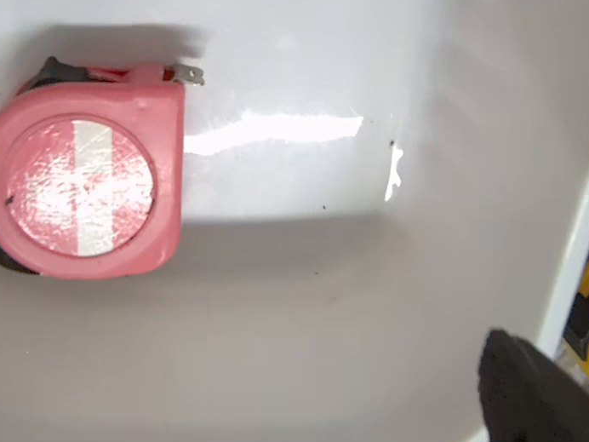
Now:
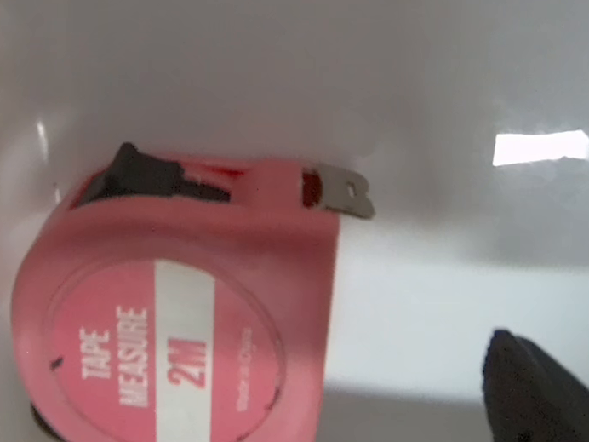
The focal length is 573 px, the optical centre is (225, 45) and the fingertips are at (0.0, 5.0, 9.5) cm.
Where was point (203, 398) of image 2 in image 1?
[106, 213]
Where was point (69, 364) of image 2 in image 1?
[18, 199]
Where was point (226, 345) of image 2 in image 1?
[120, 173]
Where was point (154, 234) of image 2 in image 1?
[71, 106]
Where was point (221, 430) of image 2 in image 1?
[119, 234]
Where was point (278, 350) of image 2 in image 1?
[152, 172]
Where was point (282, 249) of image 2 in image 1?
[150, 104]
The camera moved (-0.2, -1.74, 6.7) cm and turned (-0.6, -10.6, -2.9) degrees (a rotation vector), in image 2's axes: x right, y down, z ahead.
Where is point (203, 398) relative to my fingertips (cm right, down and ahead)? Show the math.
In image 1: (106, 213)
Lens distortion: small
With the camera's turn undone = (106, 213) rotated by (0.6, 10.6, 2.9) degrees = (206, 199)
Shift in y = 199 - 398 = -199 px
Pixels from centre = 199 - 45 = 154 px
Depth = (focal length × move down - pixels from centre × move ahead) / shift = (573 × (-1.74) - 154 × 6.7) / (-199) = (-997.02 - 1031.8) / (-199) = -2028.82 / (-199) = 10.2 cm
Right of the camera ≈ -0.4 cm
Down from the camera ≈ 5.9 cm
Offset = (right, down, depth) - fingertips = (-0.4, 5.9, 10.2) - (0.0, 5.0, 9.5) = (-0.4, 0.9, 0.7) cm
If I closed now, would that point be between the fingertips? maybe
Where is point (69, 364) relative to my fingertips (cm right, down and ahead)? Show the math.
In image 1: (18, 199)
Lens distortion: small
With the camera's turn undone = (18, 199) rotated by (0.6, 10.6, 2.9) degrees = (125, 178)
Shift in y = 178 - 364 = -186 px
Pixels from centre = 178 - 45 = 133 px
Depth = (focal length × move down - pixels from centre × move ahead) / shift = (573 × (-1.74) - 133 × 6.7) / (-186) = (-997.02 - 891.1) / (-186) = -1888.12 / (-186) = 10.2 cm
Right of the camera ≈ -2.8 cm
Down from the camera ≈ 5.3 cm
Offset = (right, down, depth) - fingertips = (-2.8, 5.3, 10.2) - (0.0, 5.0, 9.5) = (-2.8, 0.3, 0.7) cm
If I closed now, would that point be between the fingertips? maybe
